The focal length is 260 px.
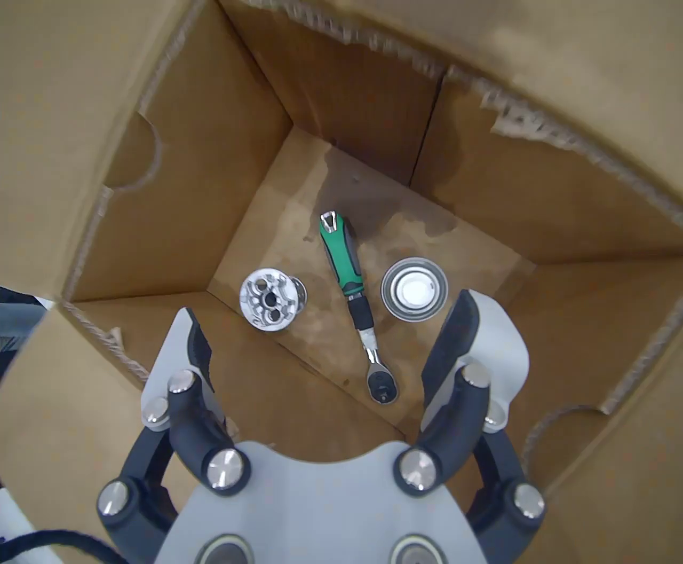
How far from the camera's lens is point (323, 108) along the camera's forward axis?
19.6 cm

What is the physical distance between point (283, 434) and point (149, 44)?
25.9cm

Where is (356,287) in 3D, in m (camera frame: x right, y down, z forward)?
(0.023, 0.012, 0.255)

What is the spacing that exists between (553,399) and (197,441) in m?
0.18

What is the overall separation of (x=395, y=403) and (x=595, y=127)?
269mm

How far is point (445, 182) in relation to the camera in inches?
7.72

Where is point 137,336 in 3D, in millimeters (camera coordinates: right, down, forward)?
(-142, 45, 185)

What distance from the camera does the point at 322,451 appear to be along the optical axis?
0.623 ft

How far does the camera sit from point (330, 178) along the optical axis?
27.7cm

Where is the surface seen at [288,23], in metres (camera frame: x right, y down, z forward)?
(-0.023, -0.133, 0.127)

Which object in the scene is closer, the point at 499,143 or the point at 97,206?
the point at 499,143

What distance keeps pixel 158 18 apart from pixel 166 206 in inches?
4.70

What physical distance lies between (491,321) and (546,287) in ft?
0.61

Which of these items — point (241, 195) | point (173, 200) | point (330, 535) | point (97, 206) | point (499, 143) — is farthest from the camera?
point (241, 195)

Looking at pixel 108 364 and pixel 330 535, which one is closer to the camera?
pixel 330 535

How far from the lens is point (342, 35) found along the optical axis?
0.386 feet

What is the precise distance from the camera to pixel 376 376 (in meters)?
0.25

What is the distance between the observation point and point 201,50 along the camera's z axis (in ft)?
0.49

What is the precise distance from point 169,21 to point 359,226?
8.15 inches

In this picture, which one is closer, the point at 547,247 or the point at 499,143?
the point at 499,143

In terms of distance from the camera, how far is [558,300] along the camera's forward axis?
0.620 ft

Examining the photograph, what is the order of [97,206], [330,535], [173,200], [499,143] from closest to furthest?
[330,535]
[499,143]
[97,206]
[173,200]

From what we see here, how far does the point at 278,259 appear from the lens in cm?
29.3
